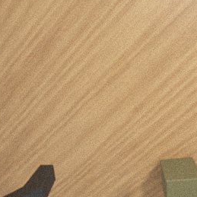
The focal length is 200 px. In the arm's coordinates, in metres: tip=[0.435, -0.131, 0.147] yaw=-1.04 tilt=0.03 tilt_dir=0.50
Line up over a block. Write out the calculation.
Block: pixel (181, 182)
Going straight down, the gripper lands at: (138, 109)
Gap right in the picture ≈ 0.045 m
Gap up in the picture ≈ -0.066 m
Picture right, in the arm's axes = (cos(yaw), sin(yaw)) = (cos(-1.04), sin(-1.04)) = (0.506, -0.862)
Picture up, in the arm's axes = (-sin(yaw), cos(yaw)) = (0.862, 0.506)
Move = gap right × picture right + gap up × picture up = 0.045 × (0.506, -0.862) + (-0.066) × (0.862, 0.506) = (-0.034, -0.072) m
Target = tip + move = (0.435, -0.131) + (-0.034, -0.072) = (0.401, -0.203) m
Distance to move = √((-0.034)² + (-0.072)²) = 0.080 m
Lined up before the move (within 0.02 m)? 0.080 ≥ 0.02, so no
